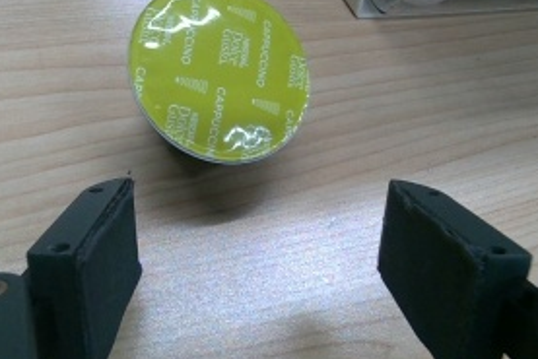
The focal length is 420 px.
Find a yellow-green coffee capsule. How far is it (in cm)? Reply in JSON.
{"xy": [224, 74], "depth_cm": 11.7}
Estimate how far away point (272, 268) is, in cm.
12.8
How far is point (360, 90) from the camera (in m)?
0.176
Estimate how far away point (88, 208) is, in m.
0.085
